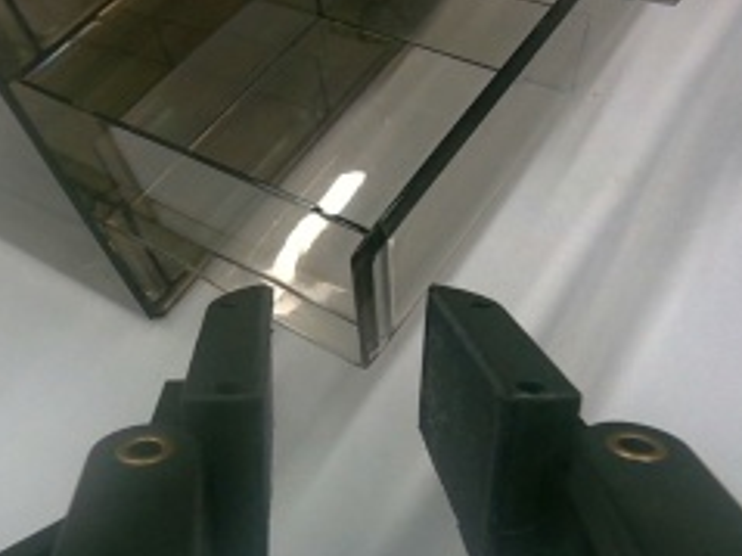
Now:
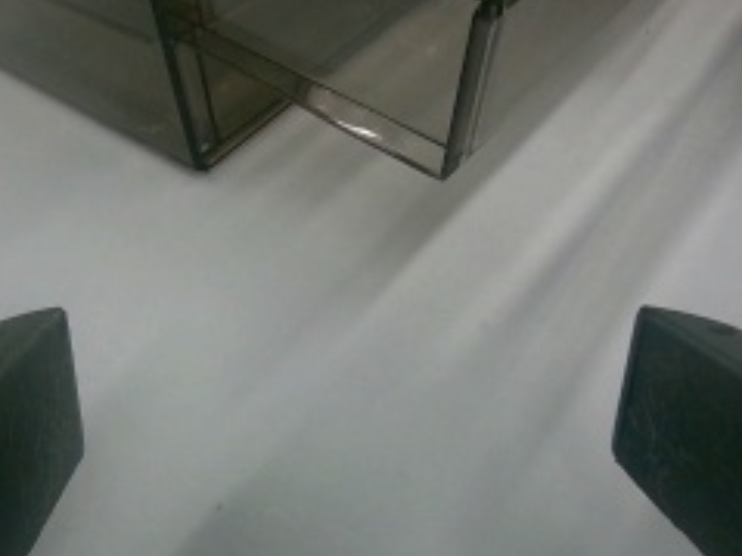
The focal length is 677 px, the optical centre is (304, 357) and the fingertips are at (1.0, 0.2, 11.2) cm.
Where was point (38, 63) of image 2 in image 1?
out of view
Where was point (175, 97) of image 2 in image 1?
[113, 265]
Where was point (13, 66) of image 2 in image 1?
out of view
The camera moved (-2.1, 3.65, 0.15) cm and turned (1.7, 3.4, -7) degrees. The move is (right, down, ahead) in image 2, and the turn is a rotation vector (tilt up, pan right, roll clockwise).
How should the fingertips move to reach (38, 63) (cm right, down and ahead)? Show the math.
In image 1: out of view, so can't triangulate
Depth by eye ~ 18.6 cm
Right of the camera ~ -7.4 cm
Down from the camera ~ -8.2 cm
From the fingertips = (right, down, depth) - fingertips = (-7.4, -8.2, 18.6) - (1.0, 0.2, 11.2) = (-8.4, -8.4, 7.4) cm
Between the fingers? no
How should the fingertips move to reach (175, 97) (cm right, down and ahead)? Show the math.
In image 1: (113, 265)
Lens distortion: small
Without the rotation = (113, 265) rotated by (-1.7, -3.4, 7) degrees = (82, 259)
Disparity in y = 259 - 97 = 162 px
Pixels from centre = 259 - 357 = -98 px
Depth = (focal length * move down - pixels from centre * move ahead) / disparity = (677 * 3.65 - (-98) * 0.15) / 162 = (2471.05 - (-14.7)) / 162 = 2485.75 / 162 = 15.3 cm
Right of the camera = (x - centre x) * depth / focal length = (175 - 304) * 15.3 / 677 = -2.9 cm
Down from the camera = (y - centre y) * depth / focal length = (97 - 357) * 15.3 / 677 = -5.9 cm
From the fingertips = (right, down, depth) - fingertips = (-2.9, -5.9, 15.3) - (1.0, 0.2, 11.2) = (-3.9, -6.1, 4.1) cm
Between the fingers? no
